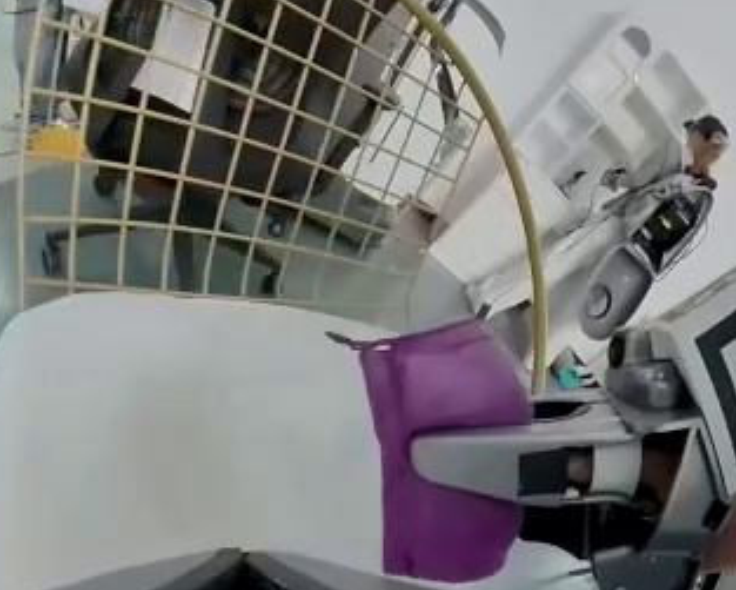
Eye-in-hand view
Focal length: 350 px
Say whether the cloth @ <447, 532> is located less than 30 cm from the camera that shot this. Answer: yes
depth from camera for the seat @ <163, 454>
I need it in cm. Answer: approximately 15.3 cm
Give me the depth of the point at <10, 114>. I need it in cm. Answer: approximately 124.4 cm
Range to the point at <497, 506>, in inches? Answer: approximately 6.6 in
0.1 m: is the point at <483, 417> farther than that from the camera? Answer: yes
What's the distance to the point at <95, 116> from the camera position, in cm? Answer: approximately 44.0 cm
